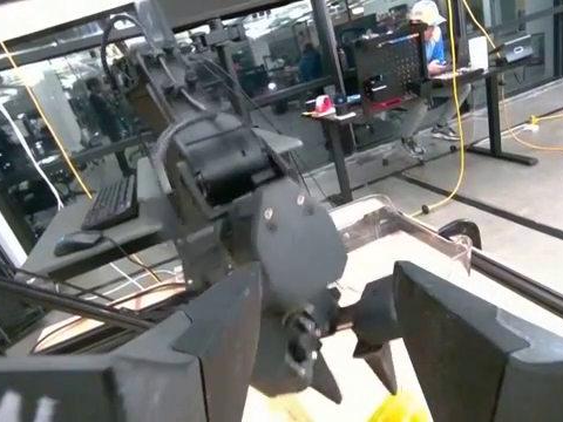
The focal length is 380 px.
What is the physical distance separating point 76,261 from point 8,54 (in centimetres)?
301.5

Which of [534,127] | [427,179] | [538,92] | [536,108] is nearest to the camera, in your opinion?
[427,179]

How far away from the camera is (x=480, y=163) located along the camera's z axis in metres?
3.06

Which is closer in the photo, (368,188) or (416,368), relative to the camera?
(416,368)

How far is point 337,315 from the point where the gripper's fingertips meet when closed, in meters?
0.21

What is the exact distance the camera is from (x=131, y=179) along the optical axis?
1.38 meters

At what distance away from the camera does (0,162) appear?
3.26m

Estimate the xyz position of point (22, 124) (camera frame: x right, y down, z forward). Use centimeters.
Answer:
(-219.2, -73.2, 326.2)

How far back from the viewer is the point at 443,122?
11.524ft

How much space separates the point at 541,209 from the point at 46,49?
384.1cm

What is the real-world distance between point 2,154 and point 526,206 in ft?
13.15

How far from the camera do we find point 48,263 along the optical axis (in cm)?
91.8

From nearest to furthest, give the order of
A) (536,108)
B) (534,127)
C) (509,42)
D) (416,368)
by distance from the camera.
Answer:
(416,368) < (509,42) < (534,127) < (536,108)

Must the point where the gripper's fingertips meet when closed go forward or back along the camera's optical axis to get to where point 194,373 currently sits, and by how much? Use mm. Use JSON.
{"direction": "back", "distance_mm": 53}

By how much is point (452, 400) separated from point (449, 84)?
274.8 centimetres

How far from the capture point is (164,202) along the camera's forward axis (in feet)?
3.28

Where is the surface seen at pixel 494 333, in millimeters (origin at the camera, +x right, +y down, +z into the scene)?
(36, 21, 63)

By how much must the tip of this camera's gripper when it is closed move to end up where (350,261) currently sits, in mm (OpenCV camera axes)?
(112, 75, 585)

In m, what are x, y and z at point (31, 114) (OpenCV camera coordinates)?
(-2.123, -0.822, 3.261)

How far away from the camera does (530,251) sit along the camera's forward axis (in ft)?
6.14

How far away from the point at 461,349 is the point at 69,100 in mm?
3880

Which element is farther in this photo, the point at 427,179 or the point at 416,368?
the point at 427,179

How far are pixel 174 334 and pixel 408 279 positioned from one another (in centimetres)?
5.6

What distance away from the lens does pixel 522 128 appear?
11.420ft

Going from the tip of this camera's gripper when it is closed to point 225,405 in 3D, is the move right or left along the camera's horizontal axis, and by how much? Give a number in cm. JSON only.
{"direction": "left", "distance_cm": 2.5}

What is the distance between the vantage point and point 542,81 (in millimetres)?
4493

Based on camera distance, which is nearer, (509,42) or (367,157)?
(509,42)
